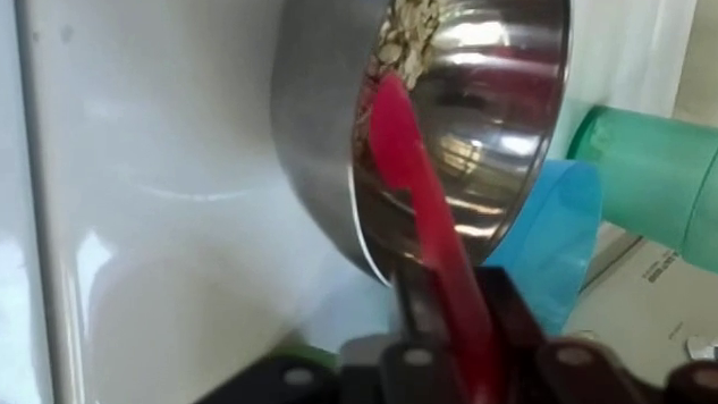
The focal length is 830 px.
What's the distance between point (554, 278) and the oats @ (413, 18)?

21.6 cm

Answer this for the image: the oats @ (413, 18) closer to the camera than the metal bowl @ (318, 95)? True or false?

False

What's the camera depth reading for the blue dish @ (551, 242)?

44.7 cm

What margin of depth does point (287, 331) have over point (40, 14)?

12.0 cm

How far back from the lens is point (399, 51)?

28.0 cm

